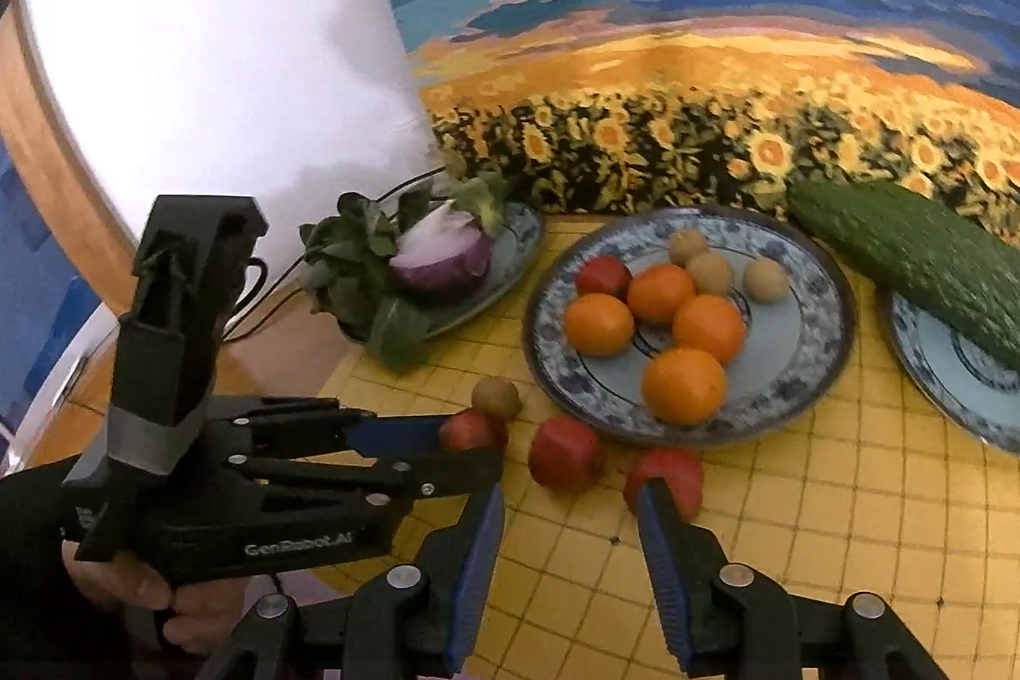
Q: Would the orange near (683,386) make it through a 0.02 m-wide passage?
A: no
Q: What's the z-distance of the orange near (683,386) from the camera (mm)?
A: It's 174 mm away.
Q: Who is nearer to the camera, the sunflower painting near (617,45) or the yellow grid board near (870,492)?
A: The closer one is the yellow grid board.
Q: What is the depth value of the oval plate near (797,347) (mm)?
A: About 202 mm from the camera.
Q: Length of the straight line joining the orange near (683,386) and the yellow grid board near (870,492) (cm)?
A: Just about 9.5 cm.
